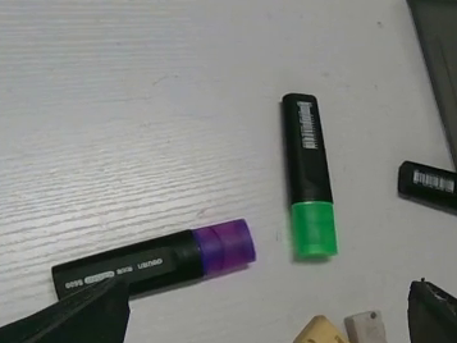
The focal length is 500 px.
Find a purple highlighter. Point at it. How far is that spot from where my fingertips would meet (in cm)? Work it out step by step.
Where the fingertips would meet: at (265, 291), depth ≈ 14.9 cm
Purple highlighter: at (169, 261), depth ≈ 26.2 cm
Forward = object depth − fingertip depth = 26.2 − 14.9 = 11.3 cm
Right of the fingertips ≈ -5.4 cm
Down from the fingertips ≈ -0.3 cm
Total distance = √(forward² + right² + down²) = √(11.3² + (-5.4)² + (-0.3)²) = 12.5 cm
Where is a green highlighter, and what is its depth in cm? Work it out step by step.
Location: (309, 191)
Opposite edges: (299, 94), (316, 259)
Span in pixels = √((316 − 299)² + (259 − 94)²) = 166 px
Actual span ≈ 10.6 cm
Distance = focal length × actual span ÷ span in pixels = 500 × 10.6 ÷ 166 = 31.9 cm
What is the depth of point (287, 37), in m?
0.337
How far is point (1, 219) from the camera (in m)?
0.250
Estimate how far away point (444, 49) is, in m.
0.362
